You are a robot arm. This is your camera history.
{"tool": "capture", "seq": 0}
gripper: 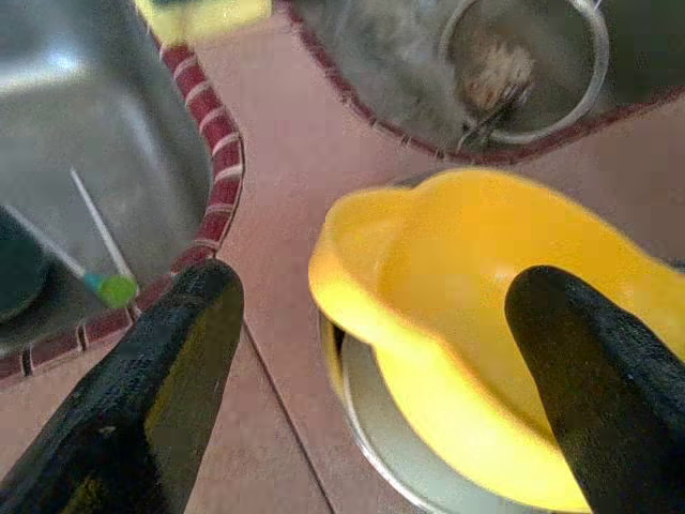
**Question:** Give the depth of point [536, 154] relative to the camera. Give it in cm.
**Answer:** ~24.9cm

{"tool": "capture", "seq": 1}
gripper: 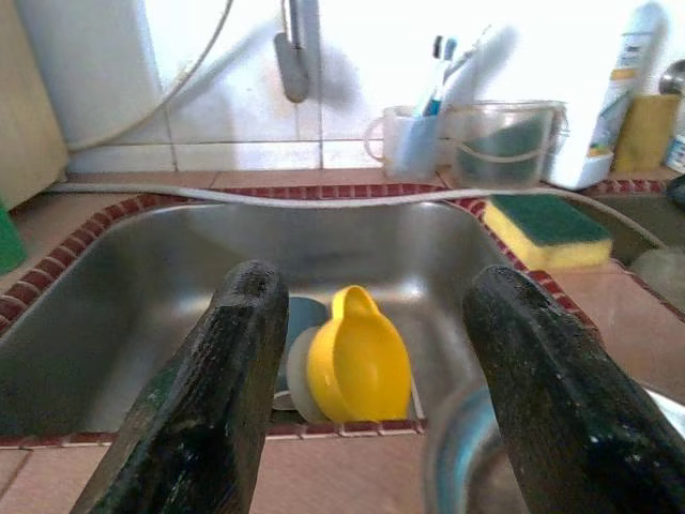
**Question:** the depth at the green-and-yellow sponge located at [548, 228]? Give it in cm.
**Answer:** ~35.9cm

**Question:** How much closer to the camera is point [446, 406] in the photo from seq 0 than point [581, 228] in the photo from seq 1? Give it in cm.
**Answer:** 25.1cm

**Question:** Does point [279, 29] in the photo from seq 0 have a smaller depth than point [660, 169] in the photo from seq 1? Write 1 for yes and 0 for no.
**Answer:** 1

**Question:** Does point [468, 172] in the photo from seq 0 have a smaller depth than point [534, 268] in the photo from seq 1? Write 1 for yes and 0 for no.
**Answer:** 1

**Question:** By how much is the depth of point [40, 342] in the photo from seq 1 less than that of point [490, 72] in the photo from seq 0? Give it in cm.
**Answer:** 16.6cm

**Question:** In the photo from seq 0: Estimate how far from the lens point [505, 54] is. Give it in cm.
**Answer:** ~48.9cm

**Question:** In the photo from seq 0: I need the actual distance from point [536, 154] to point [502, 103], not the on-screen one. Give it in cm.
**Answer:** ~26.7cm

